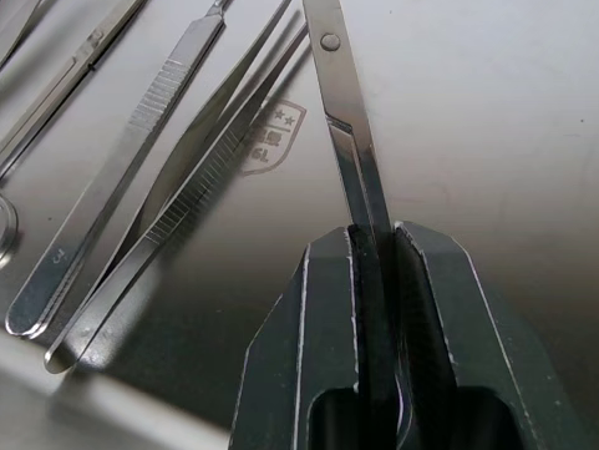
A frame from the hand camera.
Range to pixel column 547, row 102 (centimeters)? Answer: approximately 11.8 centimeters
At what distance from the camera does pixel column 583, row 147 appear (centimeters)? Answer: approximately 11.0 centimeters
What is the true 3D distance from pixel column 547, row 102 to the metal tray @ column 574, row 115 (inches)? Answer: approximately 0.3 inches
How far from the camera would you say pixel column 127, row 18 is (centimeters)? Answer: approximately 15.5 centimeters
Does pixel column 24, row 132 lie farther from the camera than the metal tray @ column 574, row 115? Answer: yes
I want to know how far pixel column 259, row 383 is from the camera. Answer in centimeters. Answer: approximately 6.2 centimeters
